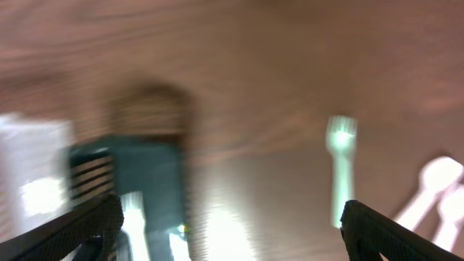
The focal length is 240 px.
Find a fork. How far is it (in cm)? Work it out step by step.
Location: (342, 126)
Edge pixels: (336, 227), (342, 116)
Apparent size = sqrt((342 - 336)^2 + (227 - 116)^2) = 111 px
Physical size: about 15.8 cm
Distance = focal length * physical size / apparent size = 240 * 15.8 / 111 = 34.2 cm
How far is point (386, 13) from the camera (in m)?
0.310
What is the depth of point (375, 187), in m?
0.327
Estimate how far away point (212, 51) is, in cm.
32.1
